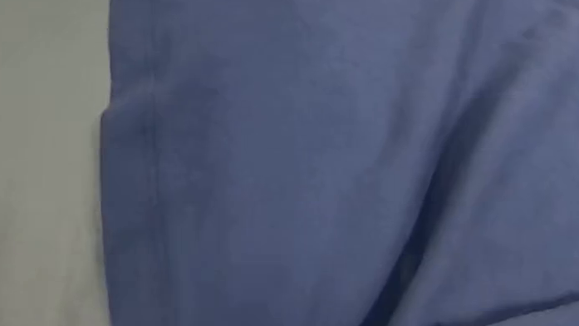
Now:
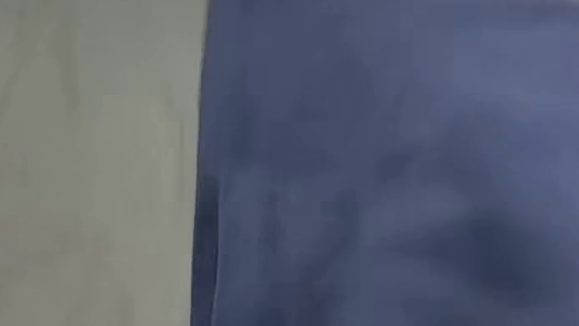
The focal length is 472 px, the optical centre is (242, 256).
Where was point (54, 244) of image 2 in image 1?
out of view
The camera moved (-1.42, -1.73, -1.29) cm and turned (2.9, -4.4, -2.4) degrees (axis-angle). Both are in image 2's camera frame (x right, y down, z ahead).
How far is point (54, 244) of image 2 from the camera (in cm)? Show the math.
Match in image 1: out of view, so can't triangulate
Depth ≈ 17.1 cm
